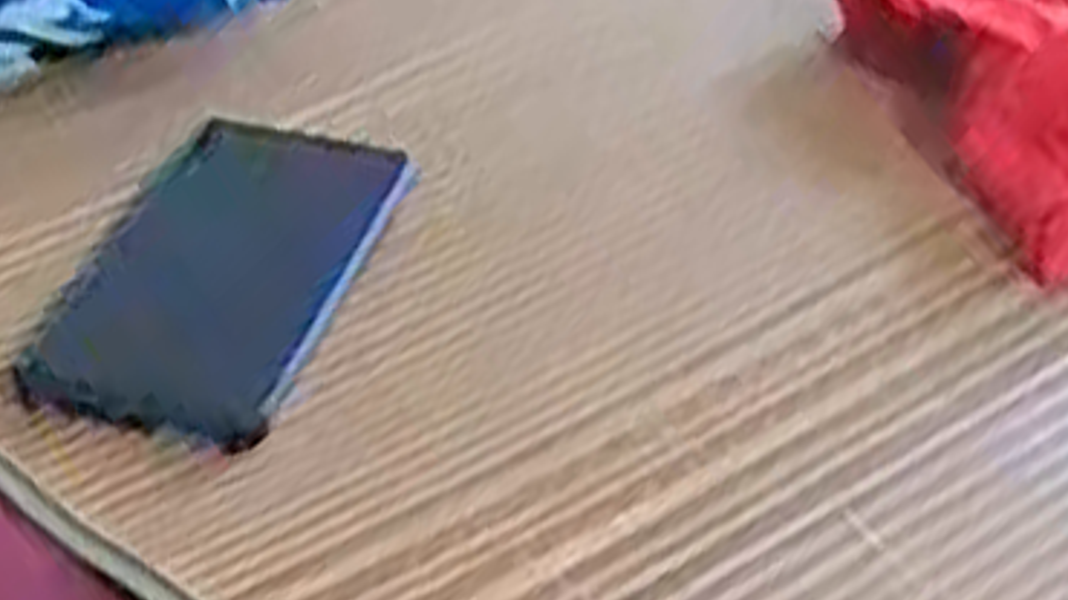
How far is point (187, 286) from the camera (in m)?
0.640
